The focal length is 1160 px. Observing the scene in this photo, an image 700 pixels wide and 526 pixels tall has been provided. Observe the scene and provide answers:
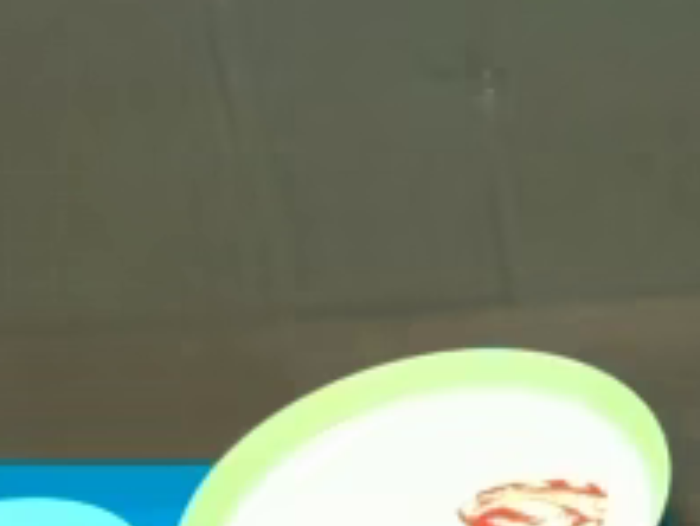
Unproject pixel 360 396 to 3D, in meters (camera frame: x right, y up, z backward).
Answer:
(0.006, -0.058, -0.501)

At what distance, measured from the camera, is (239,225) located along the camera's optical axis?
69.9cm

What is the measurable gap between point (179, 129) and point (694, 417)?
0.35 m

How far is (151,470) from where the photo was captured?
523mm

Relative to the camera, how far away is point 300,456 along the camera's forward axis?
48.5 centimetres

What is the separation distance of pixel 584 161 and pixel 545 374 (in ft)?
0.56

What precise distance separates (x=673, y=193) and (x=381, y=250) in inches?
6.74

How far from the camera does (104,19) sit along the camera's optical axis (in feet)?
2.23

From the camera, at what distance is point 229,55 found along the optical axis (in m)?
0.66

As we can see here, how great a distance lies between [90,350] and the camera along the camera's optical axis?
72.0cm

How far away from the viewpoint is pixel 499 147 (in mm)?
624

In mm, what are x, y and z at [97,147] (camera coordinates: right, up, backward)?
(-145, 67, -713)

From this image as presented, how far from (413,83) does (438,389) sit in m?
0.20

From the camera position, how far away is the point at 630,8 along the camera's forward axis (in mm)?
573

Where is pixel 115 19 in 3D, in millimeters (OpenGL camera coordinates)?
(-127, 135, -678)

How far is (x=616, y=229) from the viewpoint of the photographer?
24.27 inches
